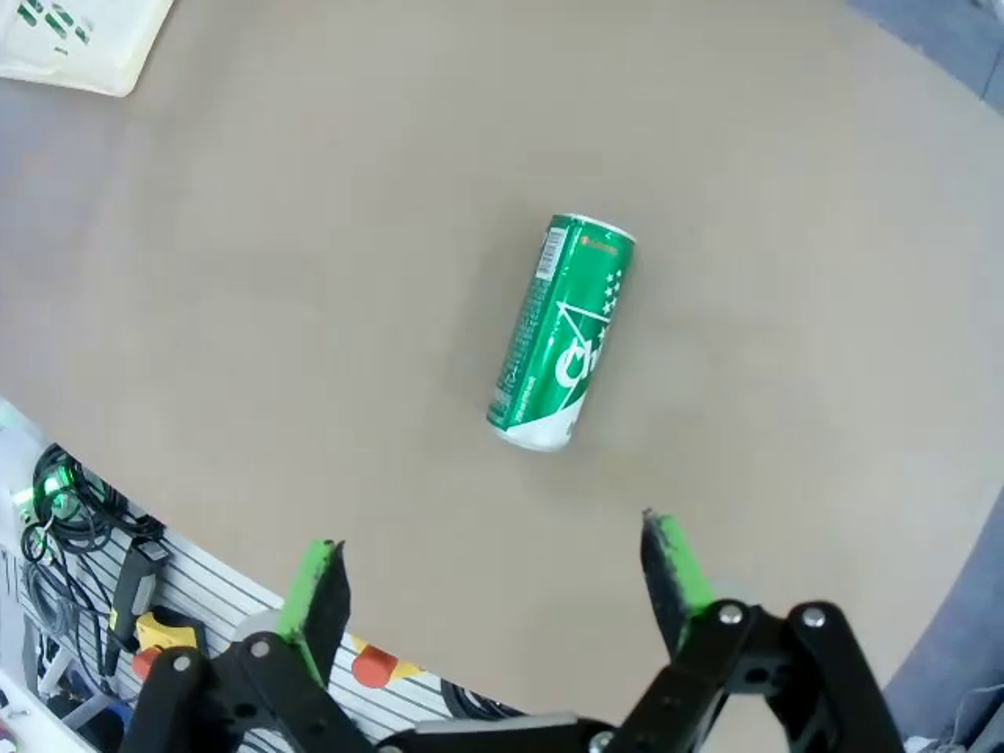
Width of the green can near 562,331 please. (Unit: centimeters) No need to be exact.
5 cm

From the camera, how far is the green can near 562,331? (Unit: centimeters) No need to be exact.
30 cm

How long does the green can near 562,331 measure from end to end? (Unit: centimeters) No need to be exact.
13 cm

